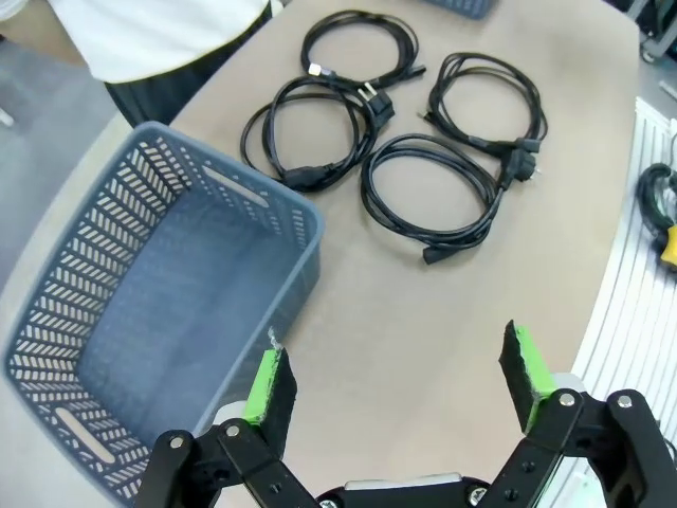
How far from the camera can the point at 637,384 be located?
1.615ft

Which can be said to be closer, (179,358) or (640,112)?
(179,358)

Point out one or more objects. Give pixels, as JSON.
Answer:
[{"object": "cables", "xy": [298, 180]}]

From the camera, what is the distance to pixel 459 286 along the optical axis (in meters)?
0.405

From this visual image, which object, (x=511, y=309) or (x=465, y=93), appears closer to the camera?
(x=511, y=309)

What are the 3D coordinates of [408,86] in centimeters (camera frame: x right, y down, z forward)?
(9.4, -23.7, 48.3)

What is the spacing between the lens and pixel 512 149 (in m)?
0.431

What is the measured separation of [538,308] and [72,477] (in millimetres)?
640

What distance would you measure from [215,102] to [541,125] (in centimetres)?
45.6

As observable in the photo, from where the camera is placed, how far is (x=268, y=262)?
41.4cm

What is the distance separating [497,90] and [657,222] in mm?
421

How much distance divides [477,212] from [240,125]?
0.319m

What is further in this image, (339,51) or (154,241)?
(339,51)

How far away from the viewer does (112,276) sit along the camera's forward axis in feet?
1.301

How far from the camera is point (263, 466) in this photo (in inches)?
3.17

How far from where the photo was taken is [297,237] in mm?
382

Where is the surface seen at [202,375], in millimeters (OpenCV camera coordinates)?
(-147, 124, 382)

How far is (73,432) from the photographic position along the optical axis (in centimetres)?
27.8
